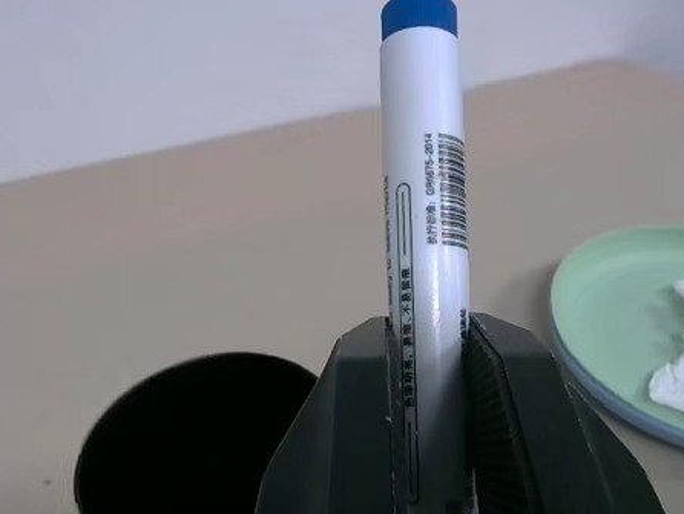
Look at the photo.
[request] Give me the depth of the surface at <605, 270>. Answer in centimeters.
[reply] 42.0 cm
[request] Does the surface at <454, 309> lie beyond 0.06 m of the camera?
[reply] yep
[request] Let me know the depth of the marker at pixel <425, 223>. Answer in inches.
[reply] 3.9 in
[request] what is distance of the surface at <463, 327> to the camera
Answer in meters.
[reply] 0.095 m
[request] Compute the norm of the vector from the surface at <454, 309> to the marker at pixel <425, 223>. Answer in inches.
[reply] 0.6 in
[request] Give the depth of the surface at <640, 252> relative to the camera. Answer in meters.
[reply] 0.438 m
